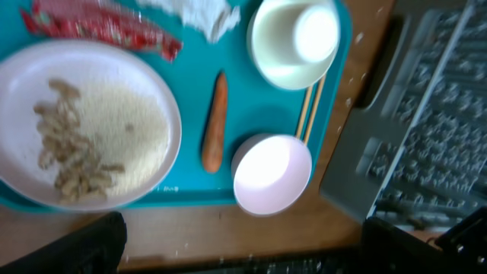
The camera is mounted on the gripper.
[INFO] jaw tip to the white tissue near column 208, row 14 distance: 9.7 in
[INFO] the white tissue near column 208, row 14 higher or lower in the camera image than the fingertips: higher
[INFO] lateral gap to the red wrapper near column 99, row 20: left: 5.5 in
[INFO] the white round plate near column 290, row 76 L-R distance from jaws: right: 2.2 in
